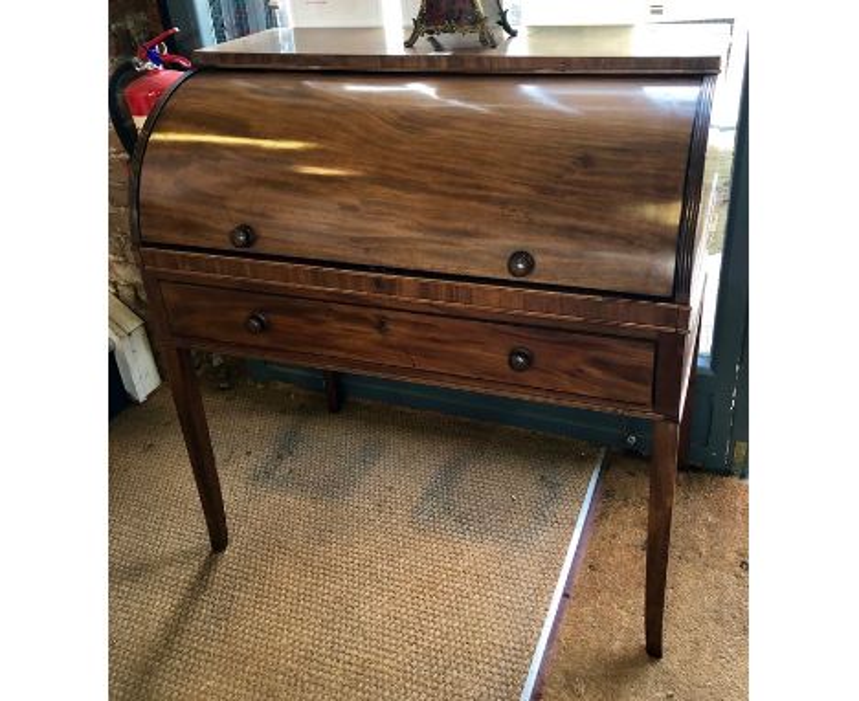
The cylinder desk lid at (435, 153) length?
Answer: 0.87 metres.
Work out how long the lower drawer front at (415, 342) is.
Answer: 0.80 metres.
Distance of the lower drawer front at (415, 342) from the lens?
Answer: 1.95 metres.
